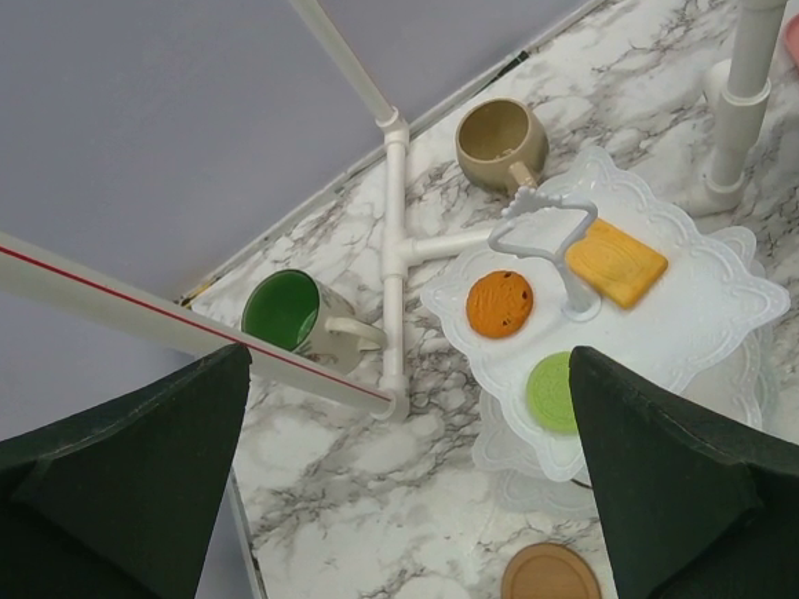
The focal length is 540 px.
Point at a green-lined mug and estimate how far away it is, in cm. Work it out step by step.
Location: (295, 313)
Edge pixels: (252, 292), (379, 348)
Apparent size = √((379 − 252)² + (348 − 292)²) = 139 px
Physical size ≈ 15.5 cm
Distance = focal length × physical size / apparent size = 540 × 15.5 / 139 = 60.2 cm
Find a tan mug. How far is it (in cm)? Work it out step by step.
Location: (500, 137)
Edge pixels: (456, 146), (547, 146)
Apparent size = 547 − 456 = 91 px
Physical size ≈ 10.0 cm
Distance = focal length × physical size / apparent size = 540 × 10.0 / 91 = 59.3 cm
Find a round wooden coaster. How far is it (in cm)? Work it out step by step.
Location: (546, 579)
Edge pixels: (503, 577), (594, 577)
Apparent size = 594 − 503 = 91 px
Physical size ≈ 8.3 cm
Distance = focal length × physical size / apparent size = 540 × 8.3 / 91 = 49.3 cm
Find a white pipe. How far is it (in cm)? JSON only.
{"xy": [22, 269], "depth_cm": 23.2}
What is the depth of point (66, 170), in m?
0.60
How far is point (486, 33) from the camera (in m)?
0.70
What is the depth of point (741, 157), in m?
0.47
